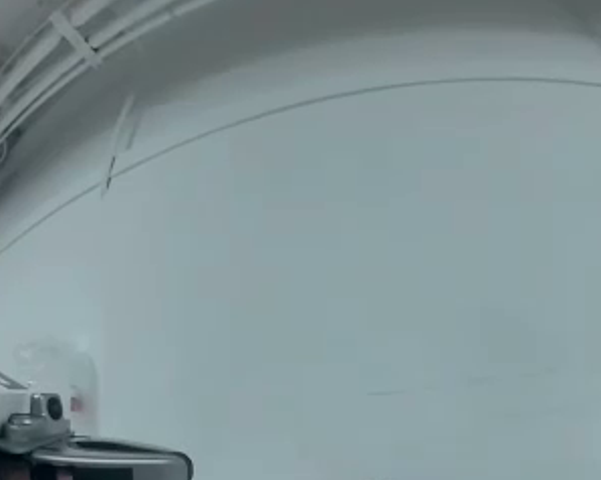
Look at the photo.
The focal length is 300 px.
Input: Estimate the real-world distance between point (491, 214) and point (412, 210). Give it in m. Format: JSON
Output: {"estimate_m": 0.233}
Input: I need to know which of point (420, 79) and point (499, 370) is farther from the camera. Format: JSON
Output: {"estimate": "point (420, 79)"}
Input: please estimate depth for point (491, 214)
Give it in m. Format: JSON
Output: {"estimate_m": 0.785}
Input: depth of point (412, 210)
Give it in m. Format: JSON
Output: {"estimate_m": 0.875}
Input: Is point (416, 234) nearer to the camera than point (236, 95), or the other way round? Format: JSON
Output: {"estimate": "point (416, 234)"}
